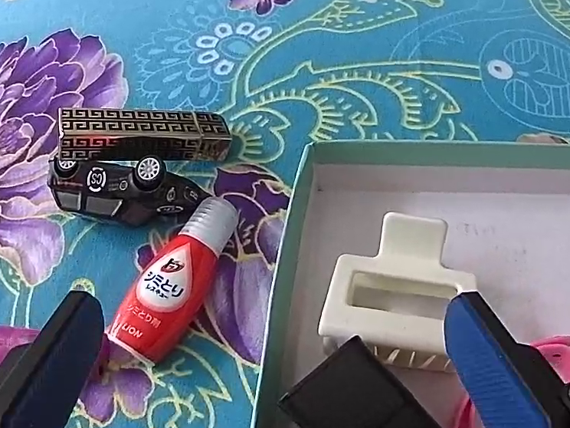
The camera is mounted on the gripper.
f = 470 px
- open gripper how much for the black toy car located at column 104, row 190?
- roughly 2.6 cm
- Camera-to-black toy car located at column 104, row 190 range?
- 19.3 cm, roughly.
- What's the actual width across the red bottle?
- 2.4 cm wide.
- camera to the red bottle distance pls
- It's about 17.0 cm away.
